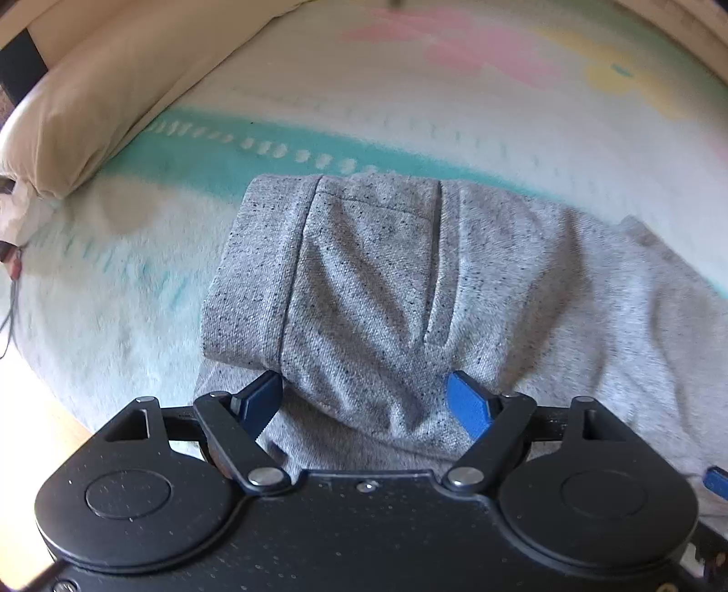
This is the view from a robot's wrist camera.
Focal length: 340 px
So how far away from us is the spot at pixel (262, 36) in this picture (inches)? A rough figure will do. 12 inches
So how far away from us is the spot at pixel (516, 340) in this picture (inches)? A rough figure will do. 6 inches
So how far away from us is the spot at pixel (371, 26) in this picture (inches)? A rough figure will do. 13 inches
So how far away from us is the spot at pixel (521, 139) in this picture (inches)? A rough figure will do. 10 inches
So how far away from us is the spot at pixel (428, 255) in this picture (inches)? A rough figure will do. 6 inches
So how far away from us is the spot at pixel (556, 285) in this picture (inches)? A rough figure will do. 7 inches
